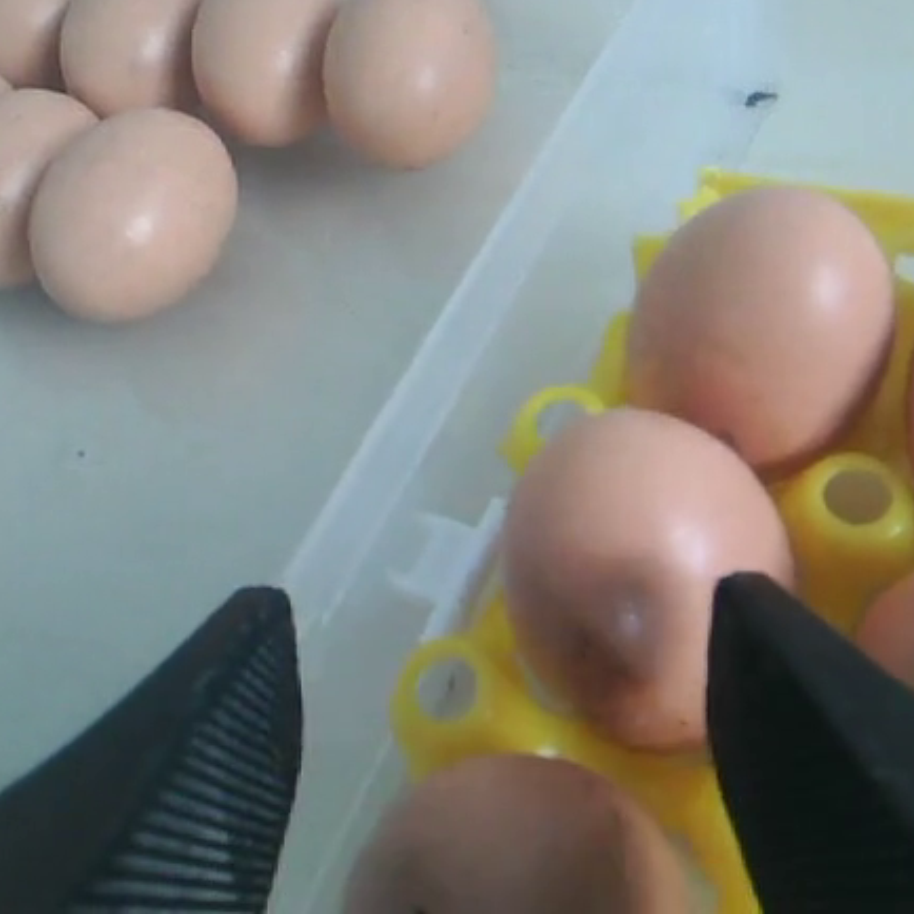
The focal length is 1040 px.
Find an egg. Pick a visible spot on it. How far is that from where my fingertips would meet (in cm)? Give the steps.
Where the fingertips would meet: pixel (501, 659), depth ~ 12.0 cm
Egg: pixel (637, 567), depth ~ 13.6 cm
Ahead = object depth - fingertip depth = 13.6 - 12.0 = 1.6 cm
Right of the fingertips ~ 1.8 cm
Down from the fingertips ~ -0.8 cm
Distance = sqrt(ahead**2 + right**2 + down**2) = sqrt(1.6**2 + 1.8**2 + (-0.8)**2) = 2.5 cm
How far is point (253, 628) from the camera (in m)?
0.103
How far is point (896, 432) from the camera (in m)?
0.163
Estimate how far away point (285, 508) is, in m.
0.233
